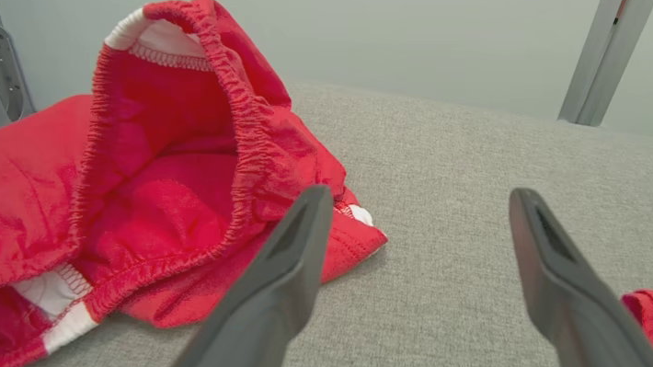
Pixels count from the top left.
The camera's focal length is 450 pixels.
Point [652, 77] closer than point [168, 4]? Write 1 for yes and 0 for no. 0
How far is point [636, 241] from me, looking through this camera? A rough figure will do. Roughly 26 centimeters.
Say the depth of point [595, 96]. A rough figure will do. Roughly 67 centimeters.
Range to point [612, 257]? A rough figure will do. Roughly 25 centimeters.
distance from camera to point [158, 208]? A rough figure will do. Roughly 24 centimeters.
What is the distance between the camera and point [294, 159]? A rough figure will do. Roughly 24 centimeters.
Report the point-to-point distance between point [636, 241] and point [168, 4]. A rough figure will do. Roughly 29 centimeters.
